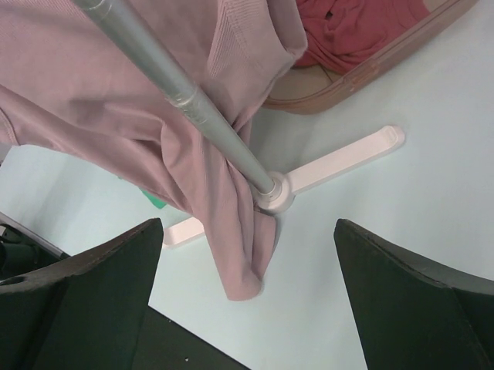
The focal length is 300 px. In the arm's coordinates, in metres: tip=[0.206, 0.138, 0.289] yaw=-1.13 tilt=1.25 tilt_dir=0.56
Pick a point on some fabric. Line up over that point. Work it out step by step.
Fabric: at (347, 31)
Where the gripper would land: (319, 265)
Error right in the picture ≈ 0.071 m
Error up in the picture ≈ 0.308 m
Picture right, in the arm's axes = (cos(yaw), sin(yaw)) = (cos(-1.13), sin(-1.13)) = (0.427, -0.904)
Picture up, in the arm's axes = (-sin(yaw), cos(yaw)) = (0.904, 0.427)
Move = error right · picture right + error up · picture up = 0.071 · (0.427, -0.904) + 0.308 · (0.904, 0.427) = (0.309, 0.067) m
New position = tip + move = (0.206, 0.138) + (0.309, 0.067) = (0.515, 0.205) m
Distance to move = √(0.309² + 0.067²) = 0.316 m
Lined up before moving (within 0.02 m)? 0.316 ≥ 0.02, so no
